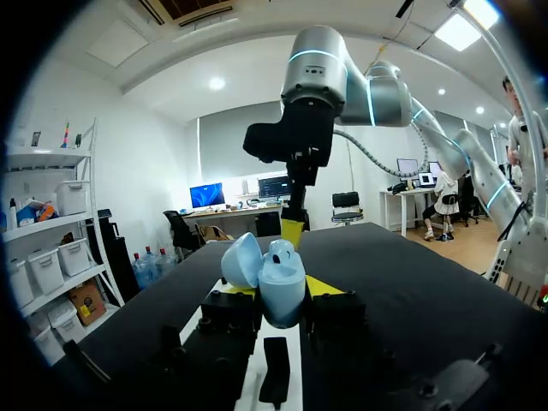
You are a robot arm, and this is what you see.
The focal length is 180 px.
**Question:** Measure the spot at pixel (226, 336) to the spot at pixel (321, 187), straight line. Measure in feet. Leave out the unit.
**Answer:** 9.1

**Question:** Along the viewing direction, how far away is the spot at pixel (321, 187) (feet)? Leave out the unit.
**Answer:** 9.0

**Question:** does the camera sit more than 0.2 feet from the case seen at (280, 287)
Write 1 for yes and 0 for no.
**Answer:** 1

**Question:** How far does the camera sit from the spot at pixel (145, 149) (feet)? Leave out the unit.
**Answer:** 6.2

